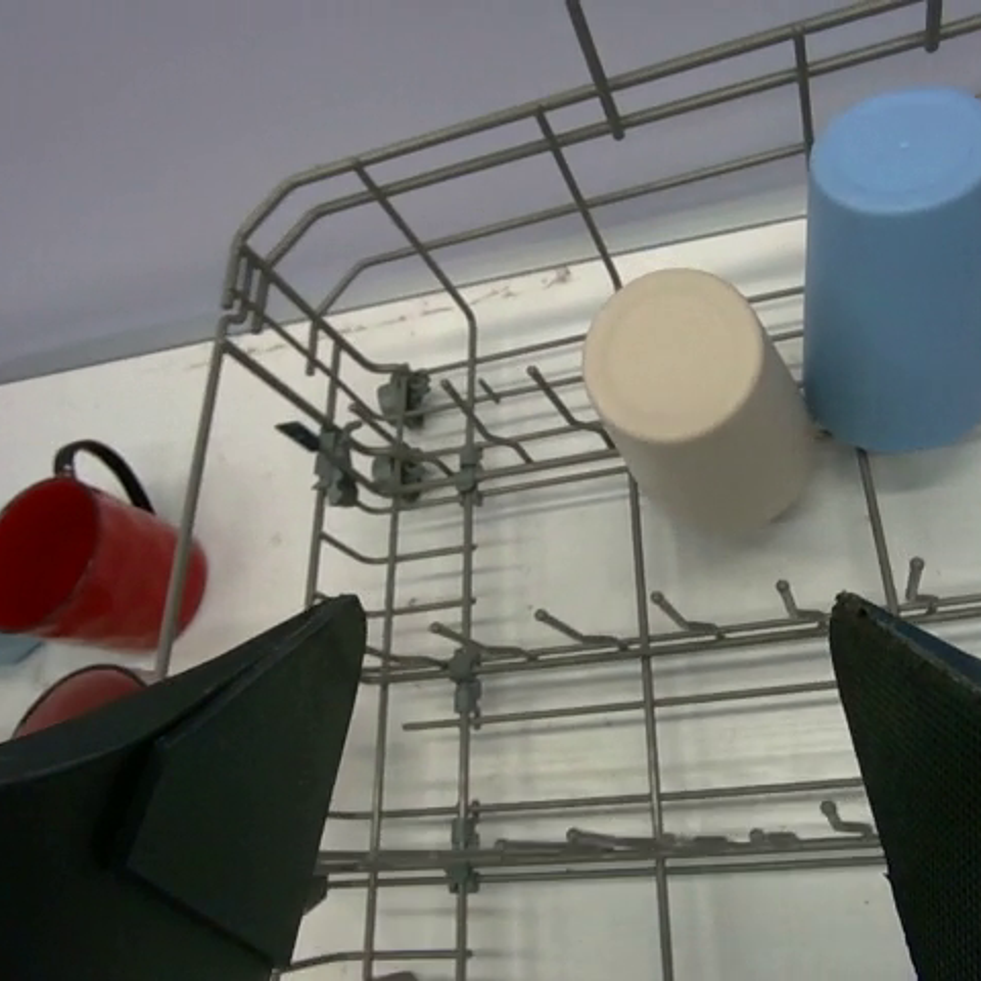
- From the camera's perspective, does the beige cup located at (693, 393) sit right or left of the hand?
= right
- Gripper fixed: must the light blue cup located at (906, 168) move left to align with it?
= yes
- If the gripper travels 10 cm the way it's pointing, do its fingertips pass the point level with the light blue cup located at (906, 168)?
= no
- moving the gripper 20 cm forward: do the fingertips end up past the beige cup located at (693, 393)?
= yes
